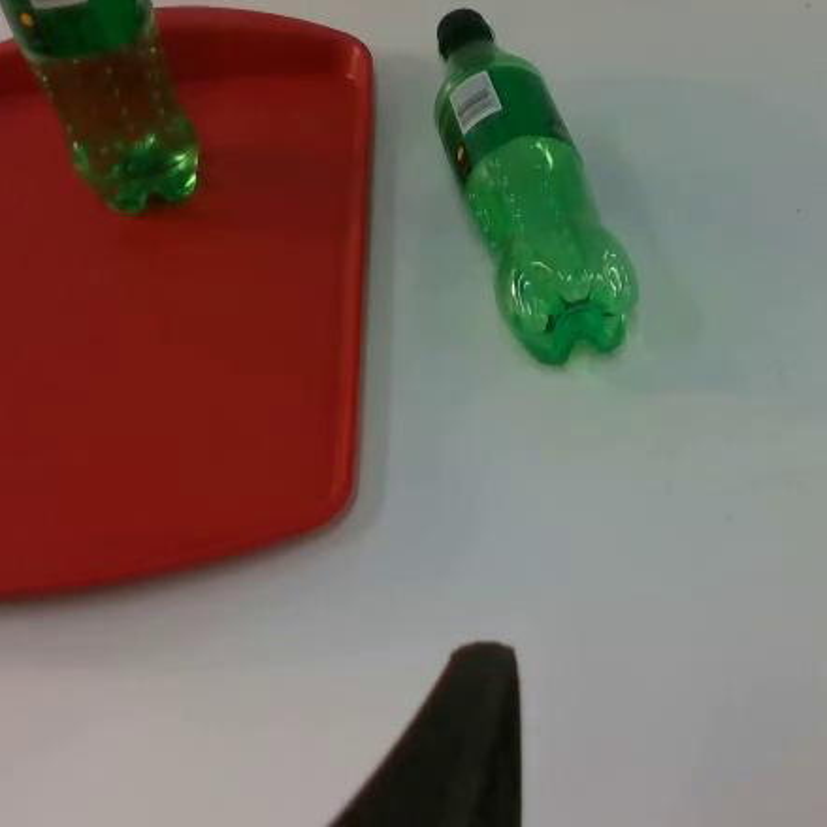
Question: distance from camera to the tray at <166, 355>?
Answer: It's about 53 cm away.

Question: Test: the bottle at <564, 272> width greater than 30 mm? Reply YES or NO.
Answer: YES.

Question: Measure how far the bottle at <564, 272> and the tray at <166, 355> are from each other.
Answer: Roughly 19 cm.

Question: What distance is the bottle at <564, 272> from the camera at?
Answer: The bottle at <564, 272> sits about 49 cm away.

